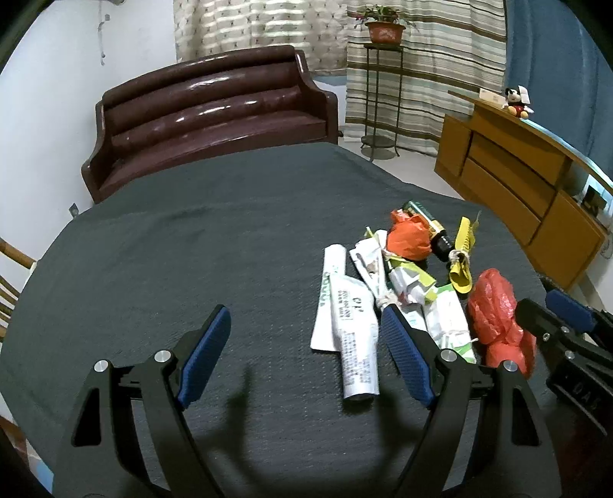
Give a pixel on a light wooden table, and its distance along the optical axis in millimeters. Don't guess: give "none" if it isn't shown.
none
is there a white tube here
Yes.
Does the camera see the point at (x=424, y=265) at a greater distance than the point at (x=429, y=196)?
No.
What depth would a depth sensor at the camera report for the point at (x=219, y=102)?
In camera coordinates, the point at (x=219, y=102) has a depth of 1579 millimeters.
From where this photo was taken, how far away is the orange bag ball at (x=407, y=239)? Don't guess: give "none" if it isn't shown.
The distance between the lens and the orange bag ball at (x=407, y=239) is 191 millimeters.
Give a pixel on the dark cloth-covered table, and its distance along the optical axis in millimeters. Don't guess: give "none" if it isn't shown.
(x=191, y=245), 239 millimeters
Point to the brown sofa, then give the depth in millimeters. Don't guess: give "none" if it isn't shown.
(x=215, y=119), 1570 millimeters
